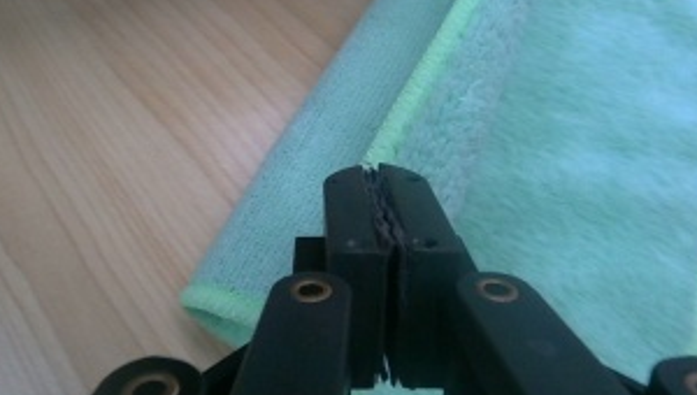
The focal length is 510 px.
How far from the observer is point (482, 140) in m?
0.184

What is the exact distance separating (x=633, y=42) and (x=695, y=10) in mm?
41

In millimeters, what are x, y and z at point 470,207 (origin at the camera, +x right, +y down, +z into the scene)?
(43, 4, 180)

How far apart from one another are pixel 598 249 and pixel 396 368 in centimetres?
12.5

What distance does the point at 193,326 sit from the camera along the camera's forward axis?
15.5cm

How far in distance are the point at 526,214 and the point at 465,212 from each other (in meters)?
0.021

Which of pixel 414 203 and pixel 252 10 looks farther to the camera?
pixel 252 10

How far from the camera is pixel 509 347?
61 millimetres

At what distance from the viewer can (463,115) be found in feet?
0.584

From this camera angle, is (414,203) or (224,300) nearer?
(414,203)

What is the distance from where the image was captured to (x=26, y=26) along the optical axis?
0.204m

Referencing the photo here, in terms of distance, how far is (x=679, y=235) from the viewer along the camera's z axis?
18.0 cm

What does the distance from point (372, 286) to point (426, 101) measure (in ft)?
0.355

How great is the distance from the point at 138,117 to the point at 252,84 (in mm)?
45

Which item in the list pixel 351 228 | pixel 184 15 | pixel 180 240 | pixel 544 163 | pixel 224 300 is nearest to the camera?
pixel 351 228

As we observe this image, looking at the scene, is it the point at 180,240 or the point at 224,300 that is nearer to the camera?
the point at 224,300

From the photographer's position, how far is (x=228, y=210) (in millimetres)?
173

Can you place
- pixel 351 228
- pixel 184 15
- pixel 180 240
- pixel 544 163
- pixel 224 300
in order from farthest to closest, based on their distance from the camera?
1. pixel 184 15
2. pixel 544 163
3. pixel 180 240
4. pixel 224 300
5. pixel 351 228

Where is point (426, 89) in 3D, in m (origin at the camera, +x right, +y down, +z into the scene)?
(0.027, -0.037, 0.175)

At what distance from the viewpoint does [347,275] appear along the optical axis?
7.8 centimetres

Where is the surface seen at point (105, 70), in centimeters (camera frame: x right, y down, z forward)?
(-9.8, -5.1, 19.7)

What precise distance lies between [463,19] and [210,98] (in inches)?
3.97

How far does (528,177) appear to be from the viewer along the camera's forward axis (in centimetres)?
18.7
